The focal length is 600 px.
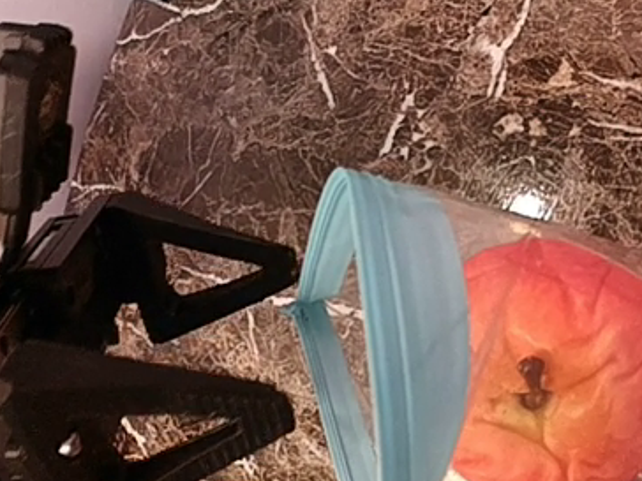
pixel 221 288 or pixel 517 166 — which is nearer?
pixel 221 288

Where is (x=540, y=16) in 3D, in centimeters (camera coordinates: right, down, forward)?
(11.0, -11.5, 27.9)

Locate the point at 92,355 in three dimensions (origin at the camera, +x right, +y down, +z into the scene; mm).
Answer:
(-63, 31, 156)

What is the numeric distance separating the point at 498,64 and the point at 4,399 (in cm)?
26.6

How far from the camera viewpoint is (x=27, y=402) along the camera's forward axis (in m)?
0.142

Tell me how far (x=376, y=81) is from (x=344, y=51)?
39 millimetres

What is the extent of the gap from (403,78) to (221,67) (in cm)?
18.5

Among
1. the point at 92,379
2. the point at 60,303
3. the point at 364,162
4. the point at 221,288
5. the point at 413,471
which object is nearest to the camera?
the point at 413,471

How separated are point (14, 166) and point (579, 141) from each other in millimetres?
230

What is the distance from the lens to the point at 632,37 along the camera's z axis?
0.800 ft

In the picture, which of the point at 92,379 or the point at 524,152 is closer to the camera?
the point at 92,379

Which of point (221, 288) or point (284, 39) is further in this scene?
point (284, 39)

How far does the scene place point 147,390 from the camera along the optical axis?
15.4 cm

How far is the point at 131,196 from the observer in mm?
235

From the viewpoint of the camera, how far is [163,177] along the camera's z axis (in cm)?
49.3

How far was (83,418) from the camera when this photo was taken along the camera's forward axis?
15.3 centimetres

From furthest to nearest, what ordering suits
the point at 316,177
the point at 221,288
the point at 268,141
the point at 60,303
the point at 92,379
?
the point at 268,141
the point at 316,177
the point at 221,288
the point at 60,303
the point at 92,379

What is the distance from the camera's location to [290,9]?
41.6 cm

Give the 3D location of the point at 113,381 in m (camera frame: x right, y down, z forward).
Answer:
(-0.055, 0.037, 0.152)

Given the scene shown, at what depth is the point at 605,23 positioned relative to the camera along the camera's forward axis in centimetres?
25.4

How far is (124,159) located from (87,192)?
0.080m

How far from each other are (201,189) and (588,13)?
0.299 metres

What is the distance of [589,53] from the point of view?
258 mm
